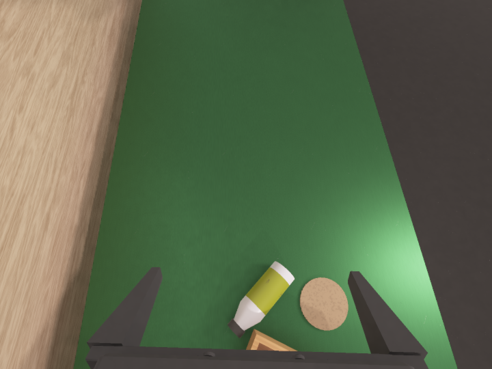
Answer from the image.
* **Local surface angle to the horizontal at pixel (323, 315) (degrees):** 0
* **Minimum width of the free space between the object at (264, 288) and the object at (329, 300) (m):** 0.029
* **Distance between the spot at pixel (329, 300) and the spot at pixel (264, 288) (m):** 0.132
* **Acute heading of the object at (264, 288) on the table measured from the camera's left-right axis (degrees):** 47
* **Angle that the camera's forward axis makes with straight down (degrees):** 24
